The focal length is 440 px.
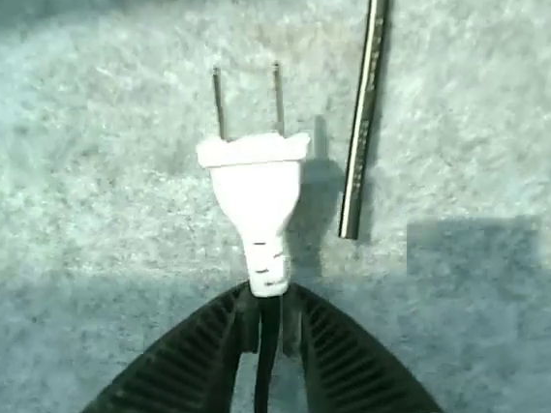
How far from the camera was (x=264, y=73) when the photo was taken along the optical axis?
0.117 meters

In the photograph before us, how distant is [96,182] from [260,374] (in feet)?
0.243

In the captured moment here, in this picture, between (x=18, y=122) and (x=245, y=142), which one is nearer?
(x=245, y=142)

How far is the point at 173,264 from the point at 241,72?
0.200ft

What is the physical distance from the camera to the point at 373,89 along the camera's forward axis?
112 mm

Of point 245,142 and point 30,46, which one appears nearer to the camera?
point 245,142

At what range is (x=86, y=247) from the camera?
139 mm

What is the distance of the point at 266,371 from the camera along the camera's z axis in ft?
0.401

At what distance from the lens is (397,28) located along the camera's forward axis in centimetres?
10.9

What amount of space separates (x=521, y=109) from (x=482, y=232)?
34mm

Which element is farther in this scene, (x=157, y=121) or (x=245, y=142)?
(x=157, y=121)

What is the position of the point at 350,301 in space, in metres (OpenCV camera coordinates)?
(0.022, 0.029, 0.130)

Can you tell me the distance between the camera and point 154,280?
0.138m

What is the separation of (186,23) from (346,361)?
0.093 metres

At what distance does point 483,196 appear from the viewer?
0.116 m

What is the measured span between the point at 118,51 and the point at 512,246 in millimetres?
120

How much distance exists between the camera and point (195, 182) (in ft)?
0.420

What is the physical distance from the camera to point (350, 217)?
0.120 metres

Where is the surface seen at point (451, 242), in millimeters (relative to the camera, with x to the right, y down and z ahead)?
(50, 10, 121)

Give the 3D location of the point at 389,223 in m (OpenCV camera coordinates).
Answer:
(0.032, 0.005, 0.122)

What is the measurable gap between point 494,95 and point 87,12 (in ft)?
0.356
